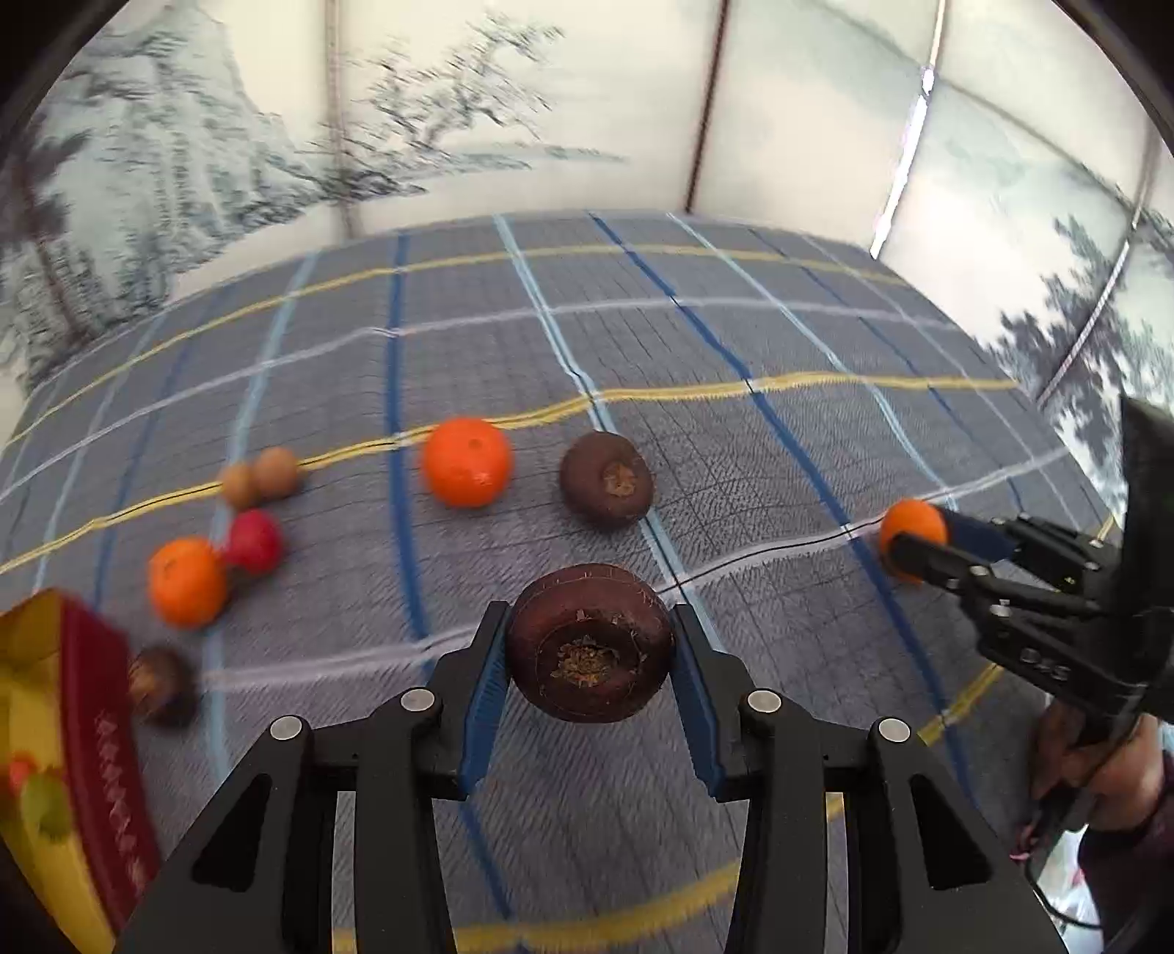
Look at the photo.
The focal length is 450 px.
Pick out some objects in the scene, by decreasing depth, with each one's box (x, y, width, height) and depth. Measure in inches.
1. brown longan: [219, 461, 41, 50]; 6.5 in
2. red radish: [222, 509, 63, 66]; 5.9 in

